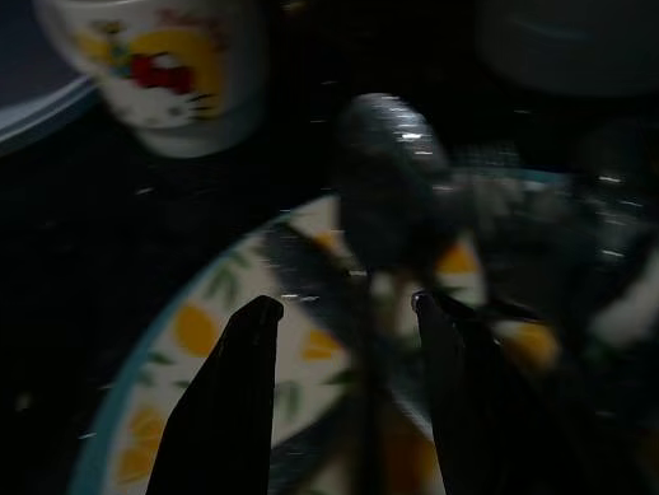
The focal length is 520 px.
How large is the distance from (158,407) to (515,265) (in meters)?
0.114

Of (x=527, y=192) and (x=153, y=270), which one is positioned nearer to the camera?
(x=527, y=192)

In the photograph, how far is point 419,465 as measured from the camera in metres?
0.130

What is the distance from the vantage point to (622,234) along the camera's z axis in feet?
0.518

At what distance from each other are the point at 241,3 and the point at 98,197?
0.112 meters

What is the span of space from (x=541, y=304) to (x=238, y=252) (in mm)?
98

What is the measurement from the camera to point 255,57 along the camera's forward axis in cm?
23.2

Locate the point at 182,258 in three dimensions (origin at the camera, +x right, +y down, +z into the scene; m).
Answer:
(-0.060, 0.005, 0.208)

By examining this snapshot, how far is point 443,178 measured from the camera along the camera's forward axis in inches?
6.49

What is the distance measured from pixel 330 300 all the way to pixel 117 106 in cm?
14.7

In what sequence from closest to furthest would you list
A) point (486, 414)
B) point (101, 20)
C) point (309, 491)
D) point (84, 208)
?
1. point (486, 414)
2. point (309, 491)
3. point (101, 20)
4. point (84, 208)

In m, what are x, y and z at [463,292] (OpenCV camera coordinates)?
(0.040, 0.013, 0.157)

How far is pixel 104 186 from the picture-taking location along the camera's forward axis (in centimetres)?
24.8

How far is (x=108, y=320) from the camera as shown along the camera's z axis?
0.192 m

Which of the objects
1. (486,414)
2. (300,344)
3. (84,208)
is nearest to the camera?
(486,414)

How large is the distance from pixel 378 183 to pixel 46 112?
20.6cm

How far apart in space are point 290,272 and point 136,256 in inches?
3.18

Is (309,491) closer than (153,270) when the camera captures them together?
Yes

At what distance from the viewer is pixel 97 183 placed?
0.250m

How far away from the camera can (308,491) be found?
0.129 meters

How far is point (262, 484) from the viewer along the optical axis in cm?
7.9

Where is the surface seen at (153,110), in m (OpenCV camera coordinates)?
(-0.079, -0.062, 0.227)

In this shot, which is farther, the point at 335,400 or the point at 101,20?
the point at 101,20
